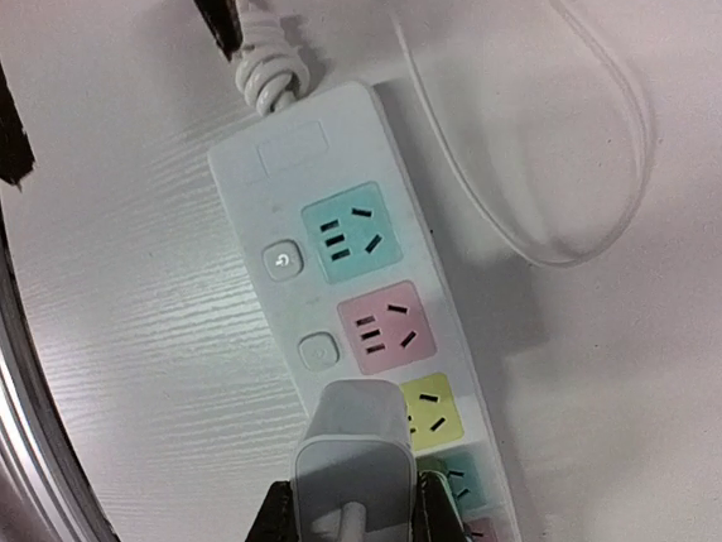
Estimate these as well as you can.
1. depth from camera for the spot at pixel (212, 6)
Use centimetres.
Its depth is about 9.8 cm.
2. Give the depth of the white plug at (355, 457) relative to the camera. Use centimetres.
8.7 cm, roughly.
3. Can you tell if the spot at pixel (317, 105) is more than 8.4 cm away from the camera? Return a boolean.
true
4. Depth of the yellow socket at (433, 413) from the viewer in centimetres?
That's 18.1 cm.
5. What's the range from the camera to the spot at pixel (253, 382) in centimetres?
I'd say 22.3 cm.
